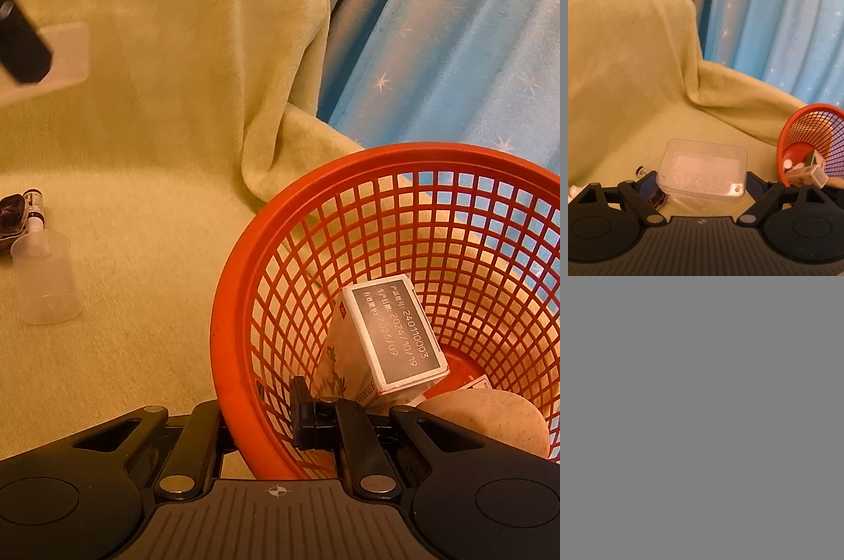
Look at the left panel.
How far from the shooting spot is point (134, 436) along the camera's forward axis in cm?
6.7

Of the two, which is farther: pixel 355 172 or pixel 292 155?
pixel 292 155

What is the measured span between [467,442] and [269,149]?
0.376 m

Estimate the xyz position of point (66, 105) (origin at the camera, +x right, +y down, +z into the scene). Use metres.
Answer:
(-0.230, -0.193, 0.284)

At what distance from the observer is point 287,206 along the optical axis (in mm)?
120

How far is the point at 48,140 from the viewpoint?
0.292m

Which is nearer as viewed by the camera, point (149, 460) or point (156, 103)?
point (149, 460)

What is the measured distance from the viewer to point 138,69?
1.020ft

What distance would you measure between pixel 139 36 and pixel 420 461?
16.38 inches

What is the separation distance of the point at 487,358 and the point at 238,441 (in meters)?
0.182

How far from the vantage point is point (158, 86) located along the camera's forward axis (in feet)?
1.123

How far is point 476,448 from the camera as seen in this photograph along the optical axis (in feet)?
0.201

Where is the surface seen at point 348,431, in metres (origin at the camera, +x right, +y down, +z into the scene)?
(0.016, 0.035, 0.072)

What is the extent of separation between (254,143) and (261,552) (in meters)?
0.414

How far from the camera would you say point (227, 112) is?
1.302 ft

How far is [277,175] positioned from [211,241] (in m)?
0.111

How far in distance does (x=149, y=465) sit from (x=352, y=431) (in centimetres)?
4.7

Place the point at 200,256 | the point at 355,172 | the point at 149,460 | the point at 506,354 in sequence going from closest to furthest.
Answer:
1. the point at 149,460
2. the point at 355,172
3. the point at 506,354
4. the point at 200,256

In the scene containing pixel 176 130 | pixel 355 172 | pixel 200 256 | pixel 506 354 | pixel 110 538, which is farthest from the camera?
pixel 176 130

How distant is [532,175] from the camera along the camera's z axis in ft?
0.368

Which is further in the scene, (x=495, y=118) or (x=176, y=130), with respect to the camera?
(x=176, y=130)

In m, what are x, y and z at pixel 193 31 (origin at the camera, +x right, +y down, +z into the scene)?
(-0.099, -0.290, 0.311)

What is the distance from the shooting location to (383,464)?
58mm
